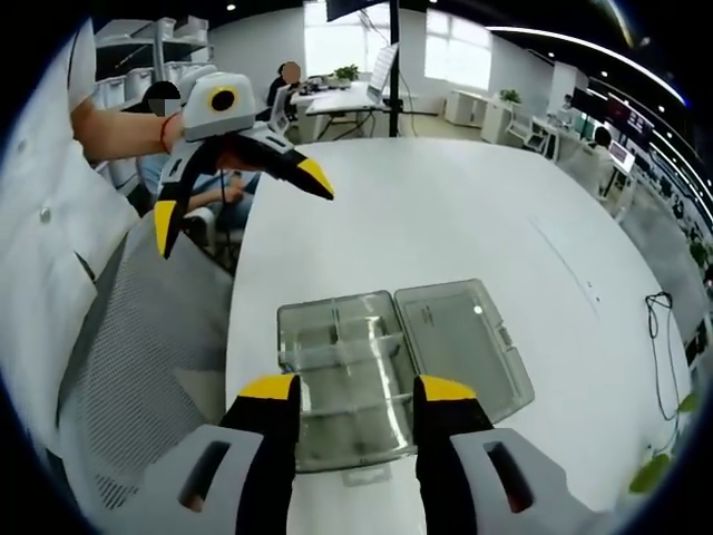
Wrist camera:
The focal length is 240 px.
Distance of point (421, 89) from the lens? about 3.472 m
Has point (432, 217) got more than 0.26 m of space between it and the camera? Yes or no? yes
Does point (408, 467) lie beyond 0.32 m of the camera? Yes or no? no
